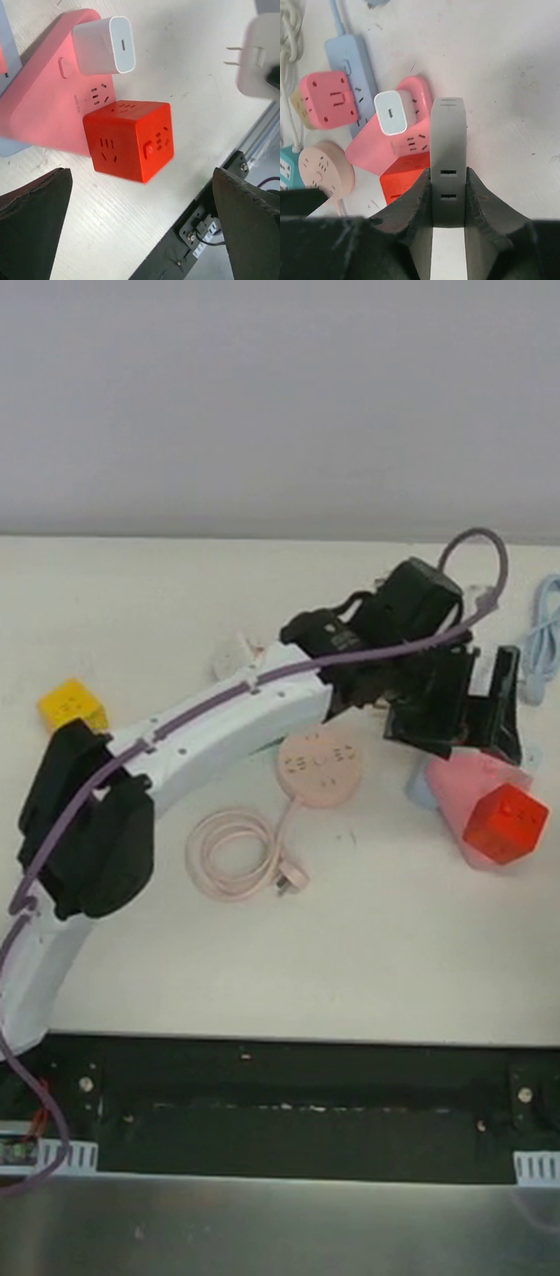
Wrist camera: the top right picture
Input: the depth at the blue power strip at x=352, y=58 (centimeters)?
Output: 32.5 centimeters
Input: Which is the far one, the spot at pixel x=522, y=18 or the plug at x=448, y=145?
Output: The spot at pixel x=522, y=18
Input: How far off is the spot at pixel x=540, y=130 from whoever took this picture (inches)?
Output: 10.0 inches
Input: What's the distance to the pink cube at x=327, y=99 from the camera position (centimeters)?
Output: 30.5 centimeters
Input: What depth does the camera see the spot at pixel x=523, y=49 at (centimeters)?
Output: 24.2 centimeters
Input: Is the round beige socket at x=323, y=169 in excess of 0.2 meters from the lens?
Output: Yes
